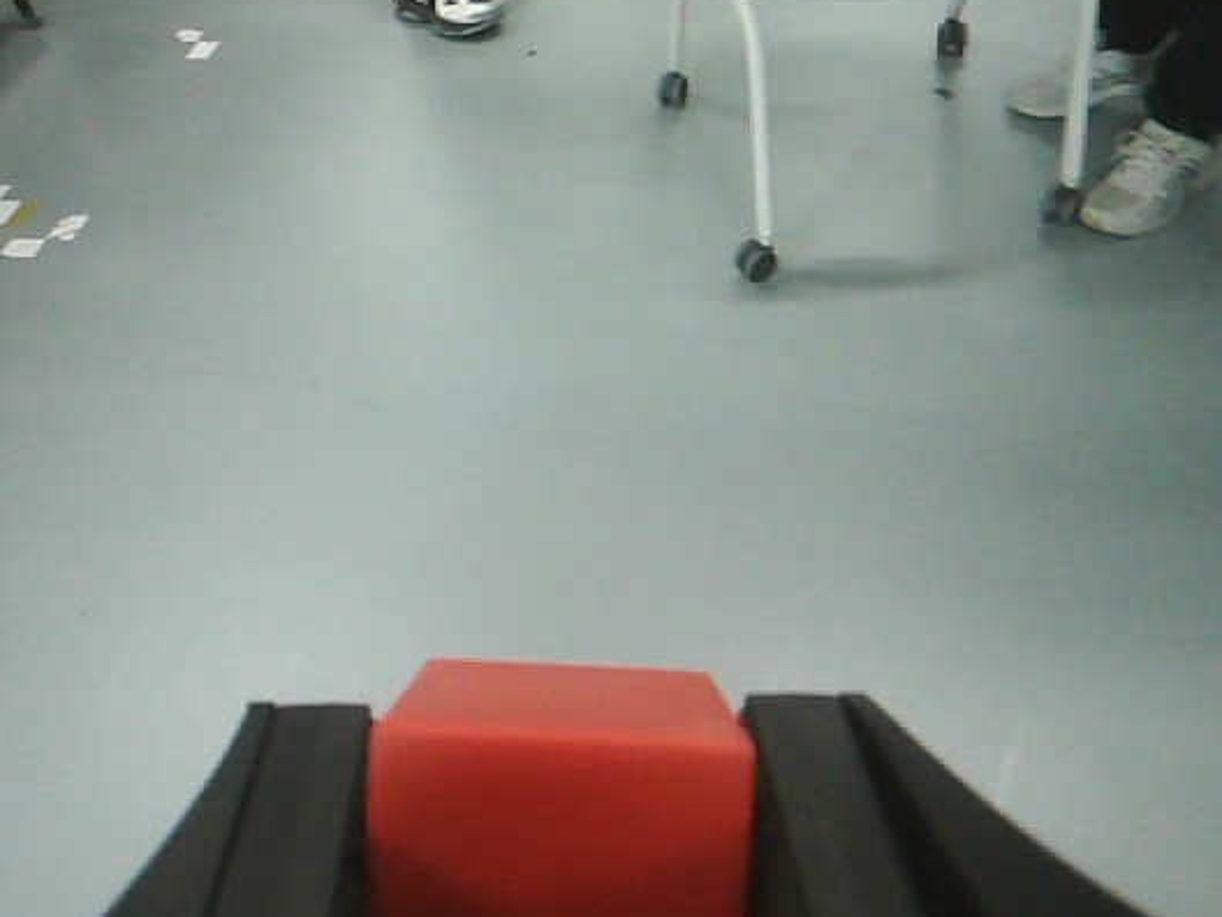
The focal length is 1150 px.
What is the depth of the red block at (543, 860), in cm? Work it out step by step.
Actual span ≈ 3.4 cm
Endpoints: (371, 860), (746, 860)
Span in pixels = 746 - 371 = 375 px
Depth = focal length · actual span / span in pixels = 1150 · 3.4 / 375 = 10.4 cm
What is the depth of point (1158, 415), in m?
1.361
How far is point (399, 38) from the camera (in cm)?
220.0
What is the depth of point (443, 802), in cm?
10.2
